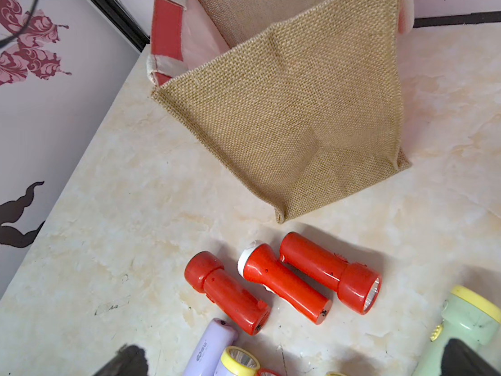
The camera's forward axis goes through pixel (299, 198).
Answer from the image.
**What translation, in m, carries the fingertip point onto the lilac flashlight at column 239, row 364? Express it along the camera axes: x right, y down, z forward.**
[-0.059, 0.129, 0.236]

